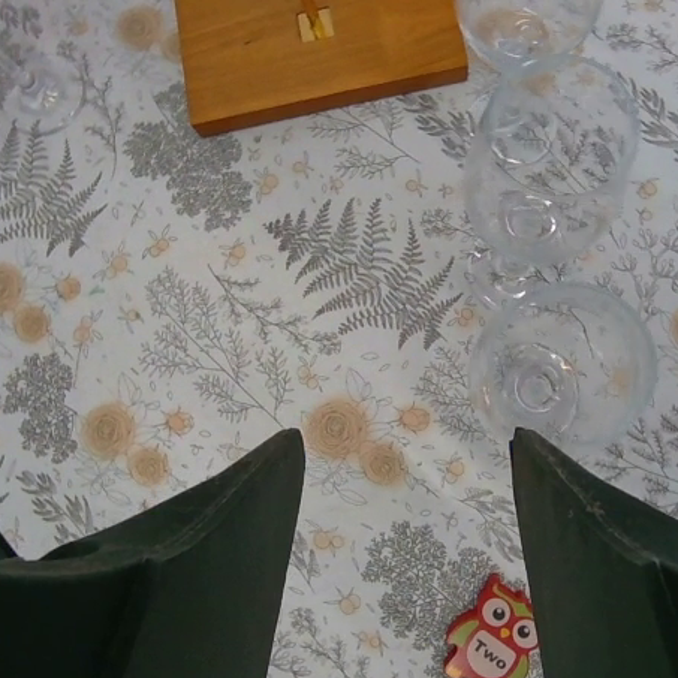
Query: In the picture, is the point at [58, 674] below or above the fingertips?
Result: The point at [58, 674] appears below the fingertips in the picture.
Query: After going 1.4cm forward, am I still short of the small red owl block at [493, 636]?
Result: yes
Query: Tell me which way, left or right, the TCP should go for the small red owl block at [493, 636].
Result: My answer: right.
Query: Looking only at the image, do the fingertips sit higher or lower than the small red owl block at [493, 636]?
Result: The fingertips are higher in the image.
